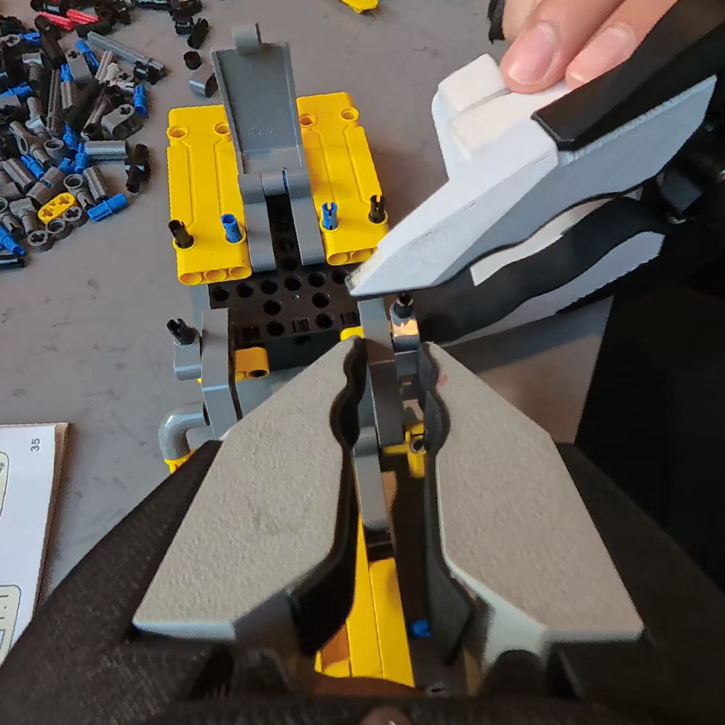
**I'd like the distance from the camera to the surface at (63, 278). A rough figure will do. Say it as you would aloud.**
two hundred three millimetres

**Looking at this photo, what's the depth of the pin at (403, 314)? A rough figure will do. Say it as you would aloud.**
one hundred forty-nine millimetres

**Tell me whether the surface at (336, 443) is closer to the camera than the surface at (4, 116). Yes or no?**
yes

